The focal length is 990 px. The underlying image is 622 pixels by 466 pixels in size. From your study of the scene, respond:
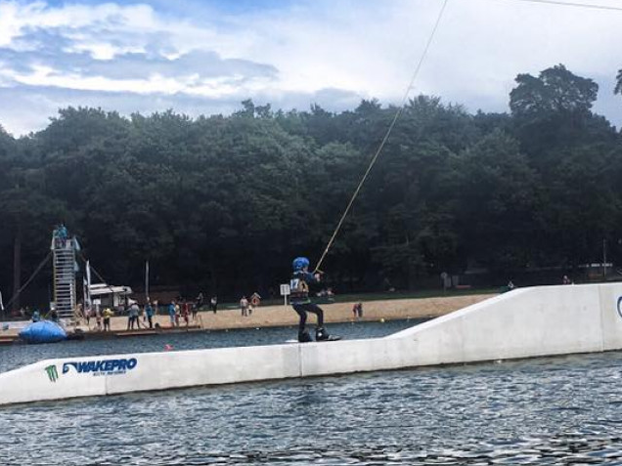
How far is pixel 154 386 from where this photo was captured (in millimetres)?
26070

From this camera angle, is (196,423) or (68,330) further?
(68,330)

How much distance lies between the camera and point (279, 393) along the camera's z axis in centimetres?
2447

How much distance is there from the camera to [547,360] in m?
28.7

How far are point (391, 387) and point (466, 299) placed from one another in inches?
2103

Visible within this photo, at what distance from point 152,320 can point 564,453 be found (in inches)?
2333

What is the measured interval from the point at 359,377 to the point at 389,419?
24.1 ft

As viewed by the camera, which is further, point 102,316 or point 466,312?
point 102,316

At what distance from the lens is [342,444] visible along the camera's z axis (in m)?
17.2

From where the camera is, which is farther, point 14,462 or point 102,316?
point 102,316

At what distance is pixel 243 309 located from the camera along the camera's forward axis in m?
74.1

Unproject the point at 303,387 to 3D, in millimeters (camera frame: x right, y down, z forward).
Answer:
(-188, 3984, 25367)

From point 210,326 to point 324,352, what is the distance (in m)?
43.6

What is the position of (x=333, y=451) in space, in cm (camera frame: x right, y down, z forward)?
(39, 367, 1646)

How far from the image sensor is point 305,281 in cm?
2740

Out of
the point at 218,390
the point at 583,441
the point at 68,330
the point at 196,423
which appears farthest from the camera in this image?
the point at 68,330

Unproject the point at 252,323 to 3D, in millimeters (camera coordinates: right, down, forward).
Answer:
(-4184, 6563, 71176)

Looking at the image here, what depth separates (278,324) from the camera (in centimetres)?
7067

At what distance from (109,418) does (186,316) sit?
1919 inches

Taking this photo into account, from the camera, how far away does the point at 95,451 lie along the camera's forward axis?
58.1 feet

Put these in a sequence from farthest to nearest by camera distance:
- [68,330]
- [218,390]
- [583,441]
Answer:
1. [68,330]
2. [218,390]
3. [583,441]

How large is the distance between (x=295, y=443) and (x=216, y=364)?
30.6 ft

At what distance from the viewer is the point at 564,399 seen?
20799mm
